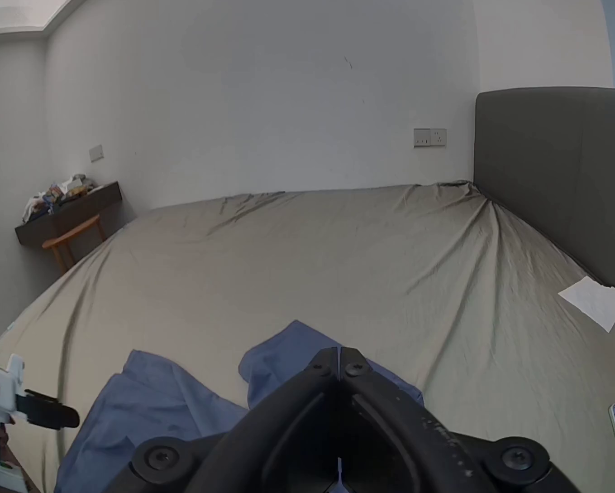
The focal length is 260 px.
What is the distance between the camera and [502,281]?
485 millimetres

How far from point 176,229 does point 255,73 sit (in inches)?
33.22

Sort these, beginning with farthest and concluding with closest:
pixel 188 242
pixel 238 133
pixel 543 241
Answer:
pixel 238 133, pixel 188 242, pixel 543 241

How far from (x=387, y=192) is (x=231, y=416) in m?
1.10

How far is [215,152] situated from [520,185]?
4.787ft

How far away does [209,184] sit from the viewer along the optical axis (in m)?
1.40

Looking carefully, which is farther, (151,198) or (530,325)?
(151,198)

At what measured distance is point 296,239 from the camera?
842 mm

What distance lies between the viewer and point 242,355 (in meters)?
0.45

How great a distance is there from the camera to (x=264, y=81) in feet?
3.63

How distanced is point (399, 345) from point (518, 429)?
0.25 m

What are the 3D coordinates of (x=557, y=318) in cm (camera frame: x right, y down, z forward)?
(50.2, 15.7, 34.0)

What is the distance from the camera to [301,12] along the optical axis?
91.0 cm

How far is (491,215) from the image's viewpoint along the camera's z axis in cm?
79.9

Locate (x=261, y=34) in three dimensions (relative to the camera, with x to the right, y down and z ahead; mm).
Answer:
(-272, -1043, 988)

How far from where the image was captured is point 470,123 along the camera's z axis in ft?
3.38

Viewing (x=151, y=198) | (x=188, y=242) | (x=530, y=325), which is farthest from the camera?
(x=151, y=198)

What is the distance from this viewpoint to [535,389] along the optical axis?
0.813 ft

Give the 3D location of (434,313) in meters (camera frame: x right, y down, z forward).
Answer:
(0.249, 0.137, 0.457)

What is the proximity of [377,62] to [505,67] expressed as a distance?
59.9cm

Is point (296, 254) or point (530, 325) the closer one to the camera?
point (530, 325)

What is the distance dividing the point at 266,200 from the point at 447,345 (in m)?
1.05
